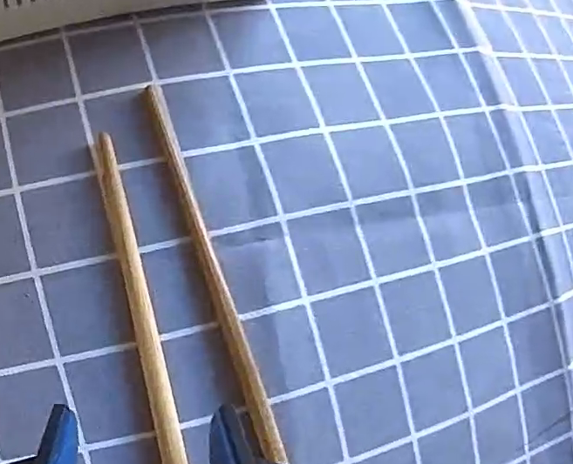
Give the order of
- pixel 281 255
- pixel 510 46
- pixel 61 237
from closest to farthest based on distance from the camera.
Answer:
pixel 61 237, pixel 281 255, pixel 510 46

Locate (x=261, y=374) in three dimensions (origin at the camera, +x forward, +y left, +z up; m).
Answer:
(0.160, 0.007, -0.043)

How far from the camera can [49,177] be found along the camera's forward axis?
0.505 feet

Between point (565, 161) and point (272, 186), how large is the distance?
5.87 inches

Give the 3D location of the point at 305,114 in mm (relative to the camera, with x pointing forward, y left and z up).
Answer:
(187, -8, 41)

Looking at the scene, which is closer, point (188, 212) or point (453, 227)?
point (188, 212)

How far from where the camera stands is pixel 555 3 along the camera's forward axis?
262 mm

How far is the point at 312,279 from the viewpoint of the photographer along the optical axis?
0.173 m

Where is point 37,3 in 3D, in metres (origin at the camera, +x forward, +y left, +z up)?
(0.146, 0.074, 0.076)

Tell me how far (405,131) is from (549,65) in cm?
11.3

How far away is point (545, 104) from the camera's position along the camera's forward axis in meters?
0.233

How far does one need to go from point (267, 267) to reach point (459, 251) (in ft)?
0.249

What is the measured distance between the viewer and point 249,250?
168mm

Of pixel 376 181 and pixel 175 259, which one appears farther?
pixel 376 181

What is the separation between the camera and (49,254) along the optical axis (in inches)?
5.84

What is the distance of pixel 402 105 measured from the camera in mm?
202

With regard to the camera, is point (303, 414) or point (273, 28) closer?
point (303, 414)

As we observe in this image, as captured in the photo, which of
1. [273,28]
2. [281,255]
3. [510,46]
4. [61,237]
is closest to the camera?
[61,237]

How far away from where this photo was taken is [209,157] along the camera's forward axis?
0.563ft

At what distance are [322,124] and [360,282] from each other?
5.6cm

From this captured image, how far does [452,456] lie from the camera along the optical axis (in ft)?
0.576

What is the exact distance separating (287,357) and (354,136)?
0.267ft

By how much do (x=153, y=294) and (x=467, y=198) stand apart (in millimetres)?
124
